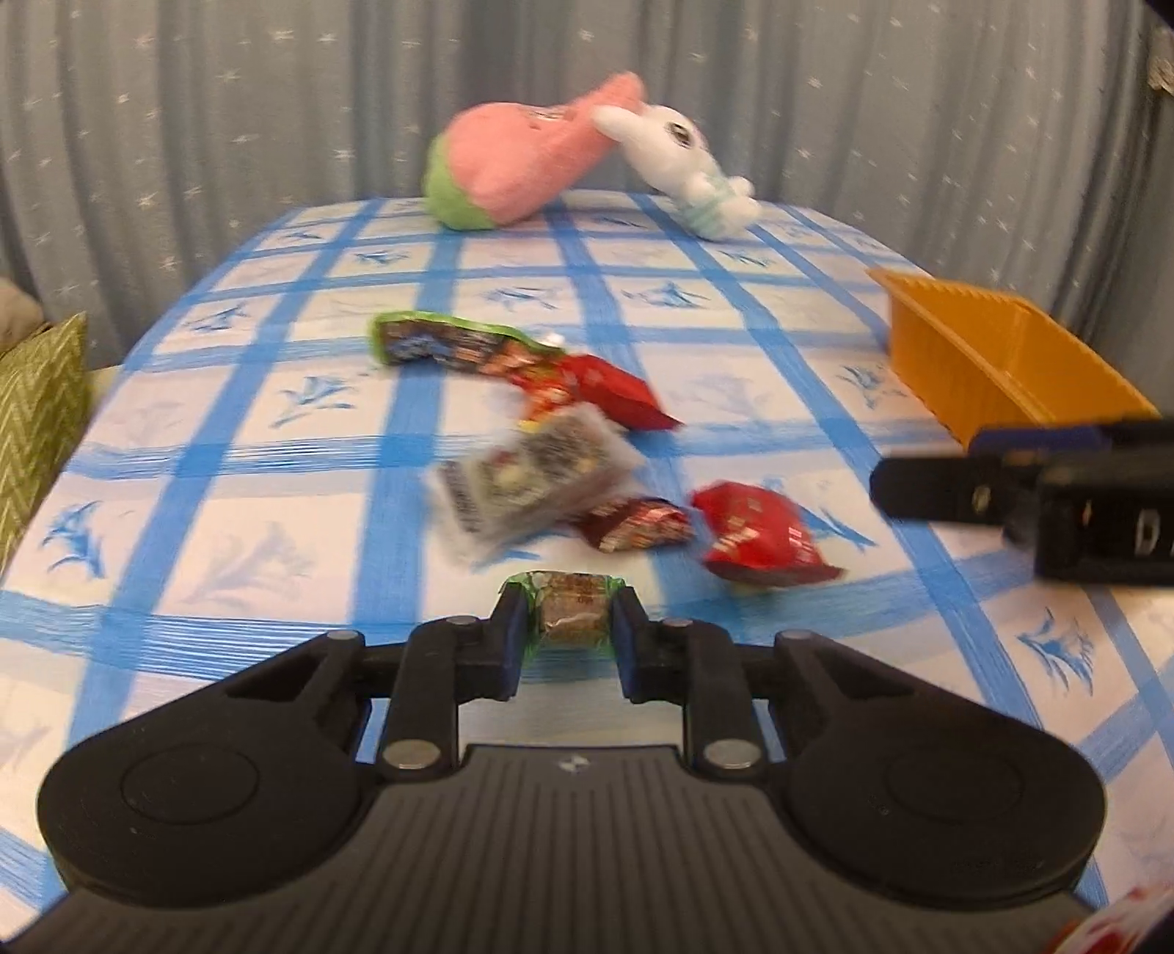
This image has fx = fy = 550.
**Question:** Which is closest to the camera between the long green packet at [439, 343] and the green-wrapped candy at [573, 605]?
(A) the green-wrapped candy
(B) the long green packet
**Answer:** A

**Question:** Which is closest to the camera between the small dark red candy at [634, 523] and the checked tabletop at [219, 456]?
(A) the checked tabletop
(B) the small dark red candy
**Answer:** B

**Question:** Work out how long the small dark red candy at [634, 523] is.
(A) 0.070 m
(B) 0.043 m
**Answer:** B

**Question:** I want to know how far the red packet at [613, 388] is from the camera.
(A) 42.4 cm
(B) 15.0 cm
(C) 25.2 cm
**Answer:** C

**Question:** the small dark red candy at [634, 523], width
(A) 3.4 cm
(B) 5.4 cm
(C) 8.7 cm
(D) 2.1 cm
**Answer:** D

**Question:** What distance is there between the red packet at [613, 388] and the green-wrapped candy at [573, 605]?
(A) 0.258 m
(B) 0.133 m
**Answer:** B

